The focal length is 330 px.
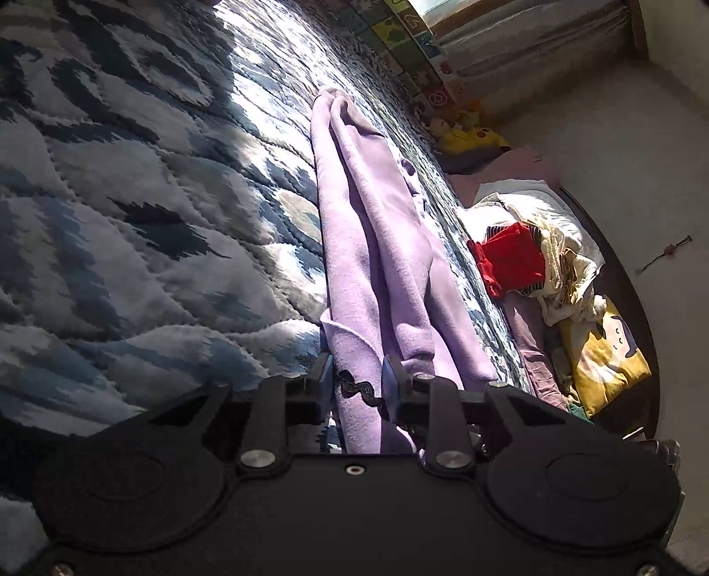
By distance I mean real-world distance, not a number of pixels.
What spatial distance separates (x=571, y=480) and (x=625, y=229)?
1716mm

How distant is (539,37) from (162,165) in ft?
7.096

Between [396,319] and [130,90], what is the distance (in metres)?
0.191

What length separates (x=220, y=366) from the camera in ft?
0.355

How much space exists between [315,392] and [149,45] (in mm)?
224

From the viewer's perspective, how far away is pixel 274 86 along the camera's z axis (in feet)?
0.886

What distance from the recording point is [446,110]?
179.0 centimetres

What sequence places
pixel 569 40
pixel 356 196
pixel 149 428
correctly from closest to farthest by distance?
pixel 149 428 → pixel 356 196 → pixel 569 40

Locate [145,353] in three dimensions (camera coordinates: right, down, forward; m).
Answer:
(-0.065, 0.021, 0.086)

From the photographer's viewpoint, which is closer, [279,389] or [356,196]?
[279,389]

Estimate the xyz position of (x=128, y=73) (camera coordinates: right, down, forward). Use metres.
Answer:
(-0.120, -0.112, 0.115)

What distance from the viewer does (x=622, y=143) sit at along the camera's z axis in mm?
1285

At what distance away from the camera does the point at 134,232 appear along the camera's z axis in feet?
0.321

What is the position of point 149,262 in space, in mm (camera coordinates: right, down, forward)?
(-73, -8, 99)

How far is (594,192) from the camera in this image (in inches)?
52.54

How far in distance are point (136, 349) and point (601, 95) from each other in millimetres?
2472

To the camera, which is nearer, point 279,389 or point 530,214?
point 279,389

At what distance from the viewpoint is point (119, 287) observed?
8.6 cm

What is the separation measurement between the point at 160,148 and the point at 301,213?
0.331 ft

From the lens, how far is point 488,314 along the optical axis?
27.35 inches

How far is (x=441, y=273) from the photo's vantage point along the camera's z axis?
333mm

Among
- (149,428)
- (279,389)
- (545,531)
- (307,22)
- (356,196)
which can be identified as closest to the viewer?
(545,531)
